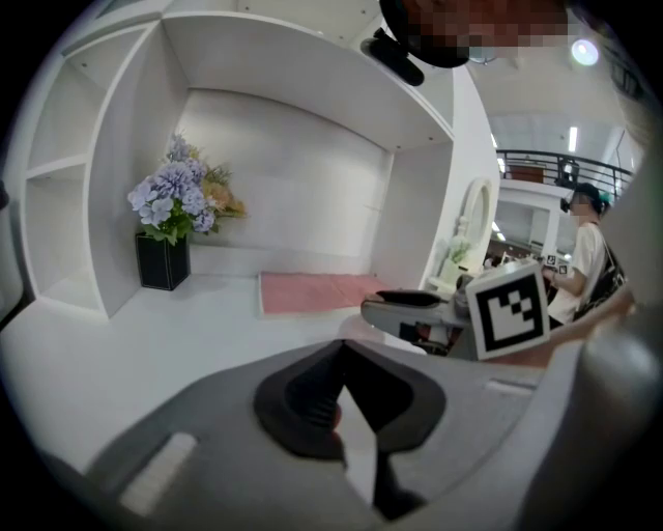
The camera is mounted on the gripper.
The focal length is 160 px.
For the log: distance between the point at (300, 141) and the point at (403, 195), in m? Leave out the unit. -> 0.351
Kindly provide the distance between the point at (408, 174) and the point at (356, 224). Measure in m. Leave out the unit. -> 0.239
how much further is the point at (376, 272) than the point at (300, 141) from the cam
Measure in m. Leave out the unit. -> 0.201
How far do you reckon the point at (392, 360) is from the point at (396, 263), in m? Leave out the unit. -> 0.452
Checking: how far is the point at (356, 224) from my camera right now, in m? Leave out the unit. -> 0.524
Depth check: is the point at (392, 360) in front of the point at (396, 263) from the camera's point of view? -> yes
